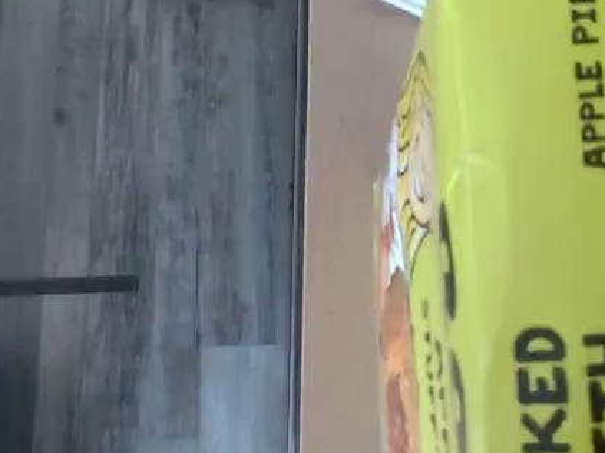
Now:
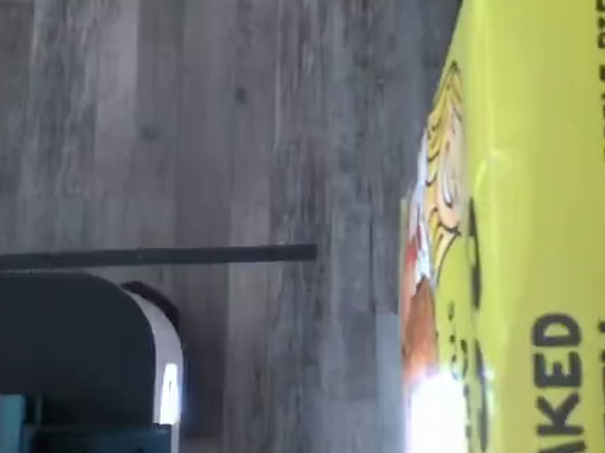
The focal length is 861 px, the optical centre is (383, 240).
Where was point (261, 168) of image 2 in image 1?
[81, 194]
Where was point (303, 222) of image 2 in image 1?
[124, 252]
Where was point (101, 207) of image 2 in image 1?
out of view
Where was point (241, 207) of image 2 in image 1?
[58, 235]
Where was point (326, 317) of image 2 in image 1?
[146, 352]
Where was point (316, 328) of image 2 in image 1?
[135, 364]
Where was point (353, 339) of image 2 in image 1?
[175, 374]
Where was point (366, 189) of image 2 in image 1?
[193, 217]
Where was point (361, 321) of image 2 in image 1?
[185, 356]
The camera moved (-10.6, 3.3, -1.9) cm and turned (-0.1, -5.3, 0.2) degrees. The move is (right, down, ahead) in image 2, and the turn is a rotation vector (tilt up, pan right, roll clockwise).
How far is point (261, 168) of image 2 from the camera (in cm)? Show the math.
Match in image 1: (81, 194)
Lens distortion: small
Without the rotation = (81, 194) rotated by (0.1, 5.3, -0.2) degrees = (168, 195)
Disparity in x = 168 - 261 = -93 px
Pixels from centre = 168 - 383 = -215 px
Depth = (focal length * move right - pixels from centre * move ahead) / disparity = (861 * (-10.6) - (-215) * (-1.9)) / (-93) = (-9126.6 - 408.5) / (-93) = -9535.1 / (-93) = 102.5 cm
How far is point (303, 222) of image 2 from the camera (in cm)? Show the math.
Match in image 1: (124, 252)
Lens distortion: small
Without the rotation = (124, 252) rotated by (0.1, 5.3, -0.2) degrees = (209, 251)
Disparity in x = 209 - 303 = -94 px
Pixels from centre = 209 - 383 = -174 px
Depth = (focal length * move right - pixels from centre * move ahead) / disparity = (861 * (-10.6) - (-174) * (-1.9)) / (-94) = (-9126.6 - 330.6) / (-94) = -9457.2 / (-94) = 100.6 cm
